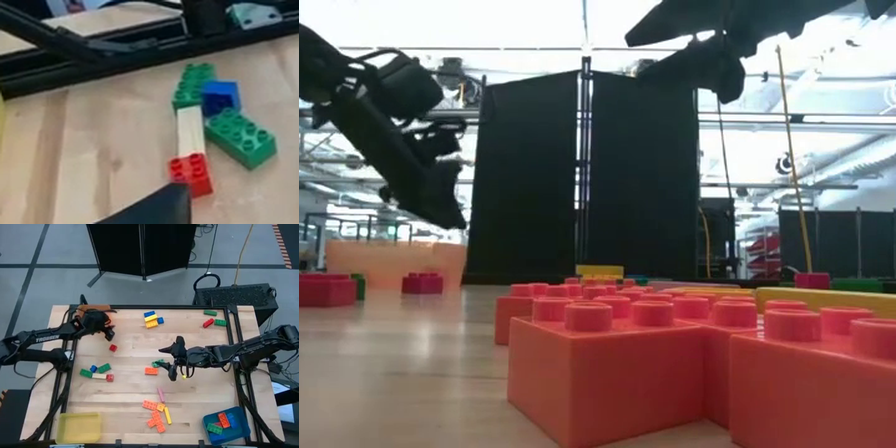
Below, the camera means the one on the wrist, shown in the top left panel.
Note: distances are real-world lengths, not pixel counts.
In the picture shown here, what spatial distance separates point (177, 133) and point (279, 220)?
0.148 meters

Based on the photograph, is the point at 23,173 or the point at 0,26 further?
the point at 0,26

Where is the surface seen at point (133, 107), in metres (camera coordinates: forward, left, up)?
(0.534, 0.014, 0.005)

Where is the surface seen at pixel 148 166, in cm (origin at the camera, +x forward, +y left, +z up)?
(45.6, -0.1, -4.9)

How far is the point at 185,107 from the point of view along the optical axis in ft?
1.615

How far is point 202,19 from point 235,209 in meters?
0.251

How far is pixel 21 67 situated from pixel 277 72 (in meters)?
0.298

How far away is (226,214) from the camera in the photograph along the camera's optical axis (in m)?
0.388

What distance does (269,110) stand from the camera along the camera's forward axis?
0.473m

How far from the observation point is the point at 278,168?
410 millimetres

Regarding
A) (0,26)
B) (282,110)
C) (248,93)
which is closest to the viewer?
(282,110)

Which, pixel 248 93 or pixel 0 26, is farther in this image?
pixel 0 26

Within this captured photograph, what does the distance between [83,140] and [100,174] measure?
0.056 metres

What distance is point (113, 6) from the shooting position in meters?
0.740

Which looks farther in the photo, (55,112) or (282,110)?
(55,112)

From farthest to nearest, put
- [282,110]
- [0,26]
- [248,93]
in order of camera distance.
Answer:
1. [0,26]
2. [248,93]
3. [282,110]

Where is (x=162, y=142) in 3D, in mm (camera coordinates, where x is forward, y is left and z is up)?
(478, -14, -29)

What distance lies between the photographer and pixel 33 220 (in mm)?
444

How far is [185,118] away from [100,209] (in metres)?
0.114

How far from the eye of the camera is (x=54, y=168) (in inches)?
19.24

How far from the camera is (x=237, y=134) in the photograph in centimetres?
42.9

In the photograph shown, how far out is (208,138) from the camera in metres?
0.459

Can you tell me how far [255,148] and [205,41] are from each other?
19.9cm
